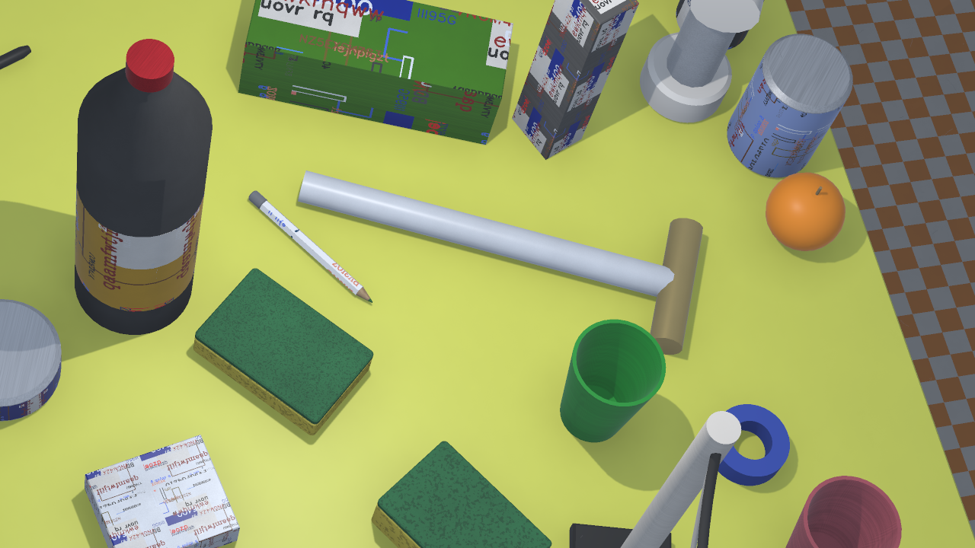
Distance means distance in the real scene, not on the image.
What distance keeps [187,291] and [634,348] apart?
0.334m

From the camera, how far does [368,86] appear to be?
1.667 m

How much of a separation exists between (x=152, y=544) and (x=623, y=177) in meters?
0.499

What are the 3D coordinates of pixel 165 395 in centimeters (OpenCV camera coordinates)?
(-23.7, 9.0, 157.0)

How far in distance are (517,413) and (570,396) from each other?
6.0 centimetres

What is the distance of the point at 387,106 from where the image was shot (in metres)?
1.688

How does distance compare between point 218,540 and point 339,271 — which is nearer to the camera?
point 218,540

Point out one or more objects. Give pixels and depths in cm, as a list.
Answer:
- can (789,105): 166.1 cm

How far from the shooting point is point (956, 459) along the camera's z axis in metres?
2.561

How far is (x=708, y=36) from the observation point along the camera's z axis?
66.01 inches

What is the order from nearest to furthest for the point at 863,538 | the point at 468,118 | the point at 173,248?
the point at 173,248
the point at 863,538
the point at 468,118

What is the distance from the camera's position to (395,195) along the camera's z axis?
165.8cm

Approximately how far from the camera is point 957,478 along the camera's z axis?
2549 millimetres

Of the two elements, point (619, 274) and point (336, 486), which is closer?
point (336, 486)

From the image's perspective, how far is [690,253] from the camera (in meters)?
1.678

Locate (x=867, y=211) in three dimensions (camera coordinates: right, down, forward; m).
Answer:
(0.483, -0.080, 2.702)

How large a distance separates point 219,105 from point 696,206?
15.46 inches

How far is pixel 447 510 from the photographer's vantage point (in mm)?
1526
